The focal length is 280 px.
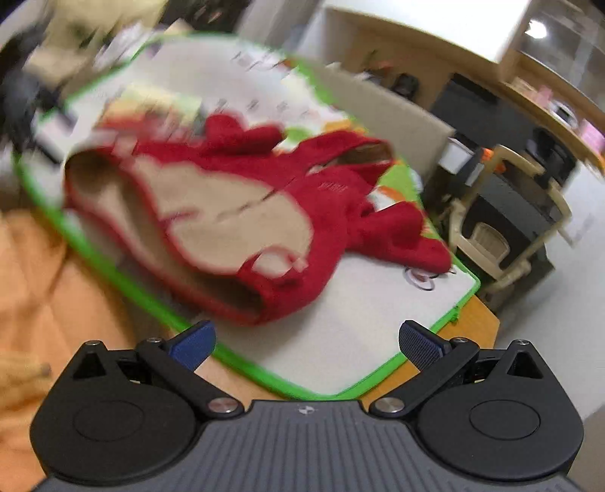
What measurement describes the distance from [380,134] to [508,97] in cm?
104.6

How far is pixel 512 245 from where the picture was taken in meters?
1.012

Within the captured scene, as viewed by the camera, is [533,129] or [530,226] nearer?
[530,226]

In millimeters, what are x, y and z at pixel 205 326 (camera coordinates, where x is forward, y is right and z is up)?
(115, -44, -30)

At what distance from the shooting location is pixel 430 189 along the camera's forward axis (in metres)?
1.521

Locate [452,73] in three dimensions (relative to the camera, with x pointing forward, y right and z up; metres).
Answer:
(1.536, 1.064, 1.342)

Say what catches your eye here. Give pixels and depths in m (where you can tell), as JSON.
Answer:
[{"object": "mat", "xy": [340, 341], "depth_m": 0.292}, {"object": "beige plastic chair", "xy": [489, 242], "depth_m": 1.050}, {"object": "garment", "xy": [329, 197]}]

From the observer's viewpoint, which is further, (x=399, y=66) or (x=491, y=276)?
(x=399, y=66)

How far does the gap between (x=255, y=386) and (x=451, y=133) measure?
1.580m

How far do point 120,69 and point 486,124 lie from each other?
1.973m

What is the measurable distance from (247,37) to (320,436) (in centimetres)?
309.3

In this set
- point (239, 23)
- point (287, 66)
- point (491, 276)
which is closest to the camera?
point (287, 66)

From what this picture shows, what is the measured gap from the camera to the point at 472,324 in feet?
1.425

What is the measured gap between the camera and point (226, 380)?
20.6 cm

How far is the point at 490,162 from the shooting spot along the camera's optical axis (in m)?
0.903

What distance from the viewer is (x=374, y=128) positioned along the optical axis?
1.540m

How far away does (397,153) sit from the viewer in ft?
4.908

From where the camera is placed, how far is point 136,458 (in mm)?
35
